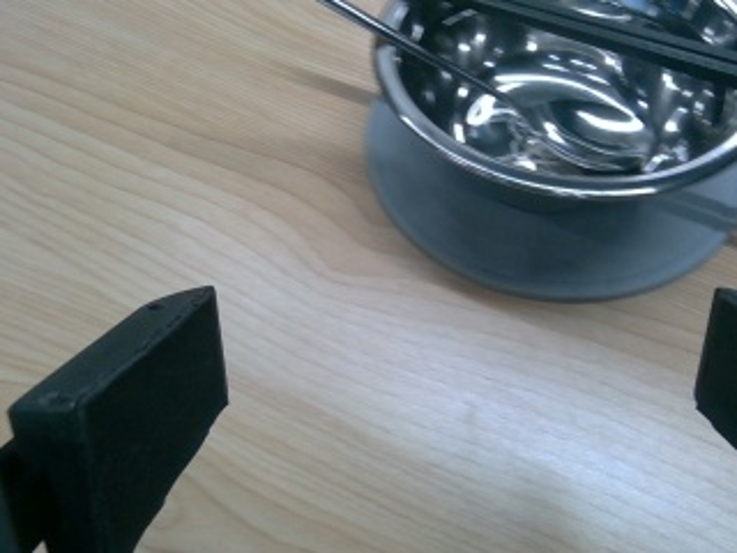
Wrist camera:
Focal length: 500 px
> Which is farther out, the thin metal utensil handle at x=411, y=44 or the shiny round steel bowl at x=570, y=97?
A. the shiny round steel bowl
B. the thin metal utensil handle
A.
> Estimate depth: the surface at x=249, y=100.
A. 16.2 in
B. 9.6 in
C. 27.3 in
B.
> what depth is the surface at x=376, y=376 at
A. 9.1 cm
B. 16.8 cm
B.
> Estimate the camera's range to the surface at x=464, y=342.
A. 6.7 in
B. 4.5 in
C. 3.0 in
A.
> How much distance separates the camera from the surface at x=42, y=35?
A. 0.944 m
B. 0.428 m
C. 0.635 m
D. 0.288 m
D.
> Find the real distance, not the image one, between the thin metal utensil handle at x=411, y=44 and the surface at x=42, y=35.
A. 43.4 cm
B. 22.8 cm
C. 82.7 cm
B.
